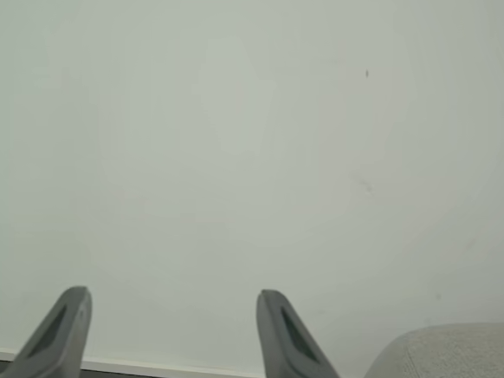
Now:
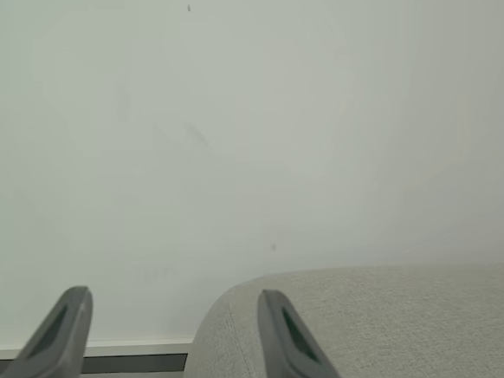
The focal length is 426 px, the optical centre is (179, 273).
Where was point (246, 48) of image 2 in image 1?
[424, 107]
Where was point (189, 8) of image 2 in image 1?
[370, 74]
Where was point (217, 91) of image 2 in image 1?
[391, 146]
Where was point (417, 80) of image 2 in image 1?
out of view
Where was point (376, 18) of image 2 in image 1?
out of view
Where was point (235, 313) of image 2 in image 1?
[416, 357]
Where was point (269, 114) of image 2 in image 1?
[444, 167]
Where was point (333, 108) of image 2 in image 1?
out of view
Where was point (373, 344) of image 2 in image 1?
out of view
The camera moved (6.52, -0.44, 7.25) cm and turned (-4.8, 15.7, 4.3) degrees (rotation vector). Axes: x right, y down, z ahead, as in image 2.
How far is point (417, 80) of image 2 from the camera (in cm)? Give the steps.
Same point in image 1: out of view, so can't triangulate
Estimated depth ≈ 58.5 cm
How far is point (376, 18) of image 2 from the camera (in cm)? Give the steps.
Same point in image 1: out of view, so can't triangulate
Estimated depth ≈ 54.6 cm
